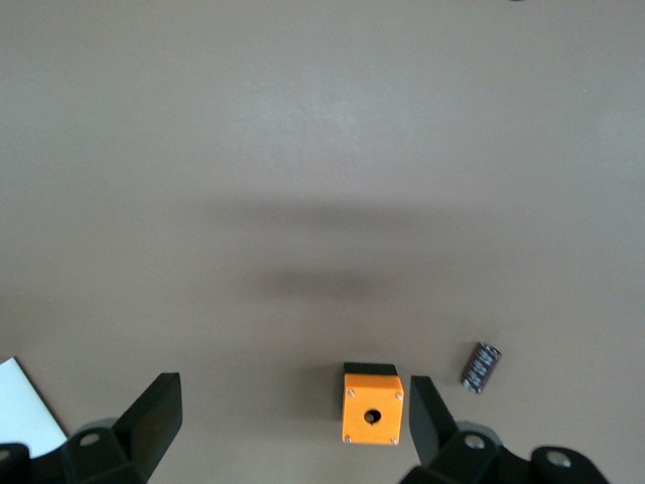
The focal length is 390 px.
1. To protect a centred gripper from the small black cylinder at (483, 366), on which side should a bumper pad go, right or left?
right
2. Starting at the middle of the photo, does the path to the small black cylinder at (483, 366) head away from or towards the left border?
away from
